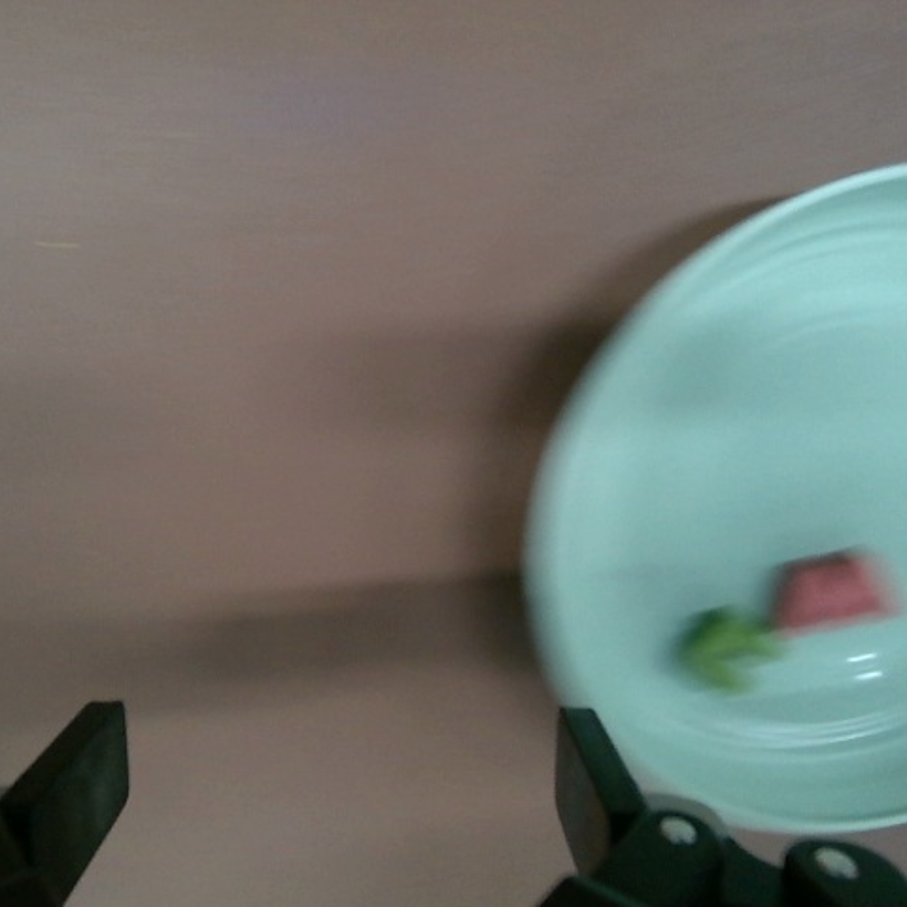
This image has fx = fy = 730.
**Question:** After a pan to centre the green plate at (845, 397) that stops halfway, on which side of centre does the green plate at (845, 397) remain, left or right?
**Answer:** right

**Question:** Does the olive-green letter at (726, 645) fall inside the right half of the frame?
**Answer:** yes

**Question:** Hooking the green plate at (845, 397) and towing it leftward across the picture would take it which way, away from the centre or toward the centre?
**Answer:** toward the centre

